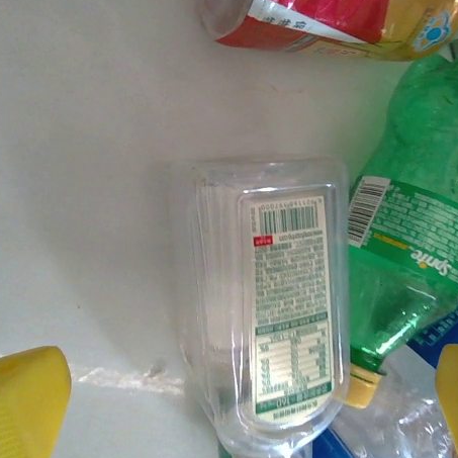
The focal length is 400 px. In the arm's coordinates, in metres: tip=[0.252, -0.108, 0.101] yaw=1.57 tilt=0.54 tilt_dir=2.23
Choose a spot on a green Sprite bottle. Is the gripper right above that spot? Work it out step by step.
Green Sprite bottle: pixel (427, 219)
Going straight down, the gripper lands at: (193, 308)
Gap right in the image: about 0.089 m
Gap up in the image: about 0.026 m
Image right, in the arm's axes = (cos(yaw), sin(yaw)) = (cos(1.57), sin(1.57)) = (0.001, 1.000)
Image up, in the arm's axes = (-sin(yaw), cos(yaw)) = (-1.000, 0.001)
Move = gap right * image right + gap up * image up = 0.089 * (0.001, 1.000) + 0.026 * (-1.000, 0.001) = (-0.026, 0.089) m
Goal = tip + move = (0.252, -0.108) + (-0.026, 0.089) = (0.226, -0.019) m
Distance to move = sqrt((-0.026)^2 + 0.089^2) = 0.093 m
Lined up (within 0.02 m)? 0.093 >= 0.02, so no
